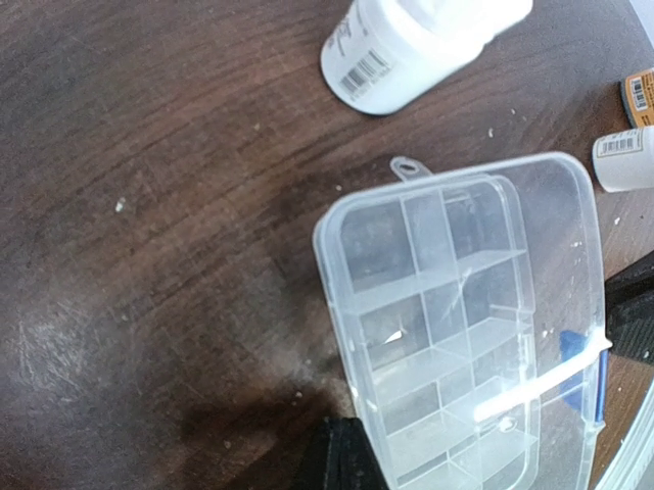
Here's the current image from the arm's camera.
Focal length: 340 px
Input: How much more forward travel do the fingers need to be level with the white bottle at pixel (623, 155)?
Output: Around 0.081 metres
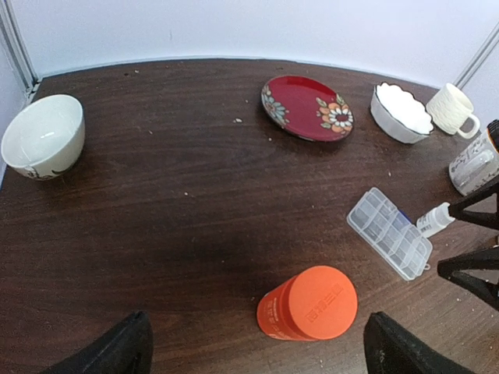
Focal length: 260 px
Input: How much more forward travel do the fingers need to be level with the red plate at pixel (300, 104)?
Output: Around 0.372 metres
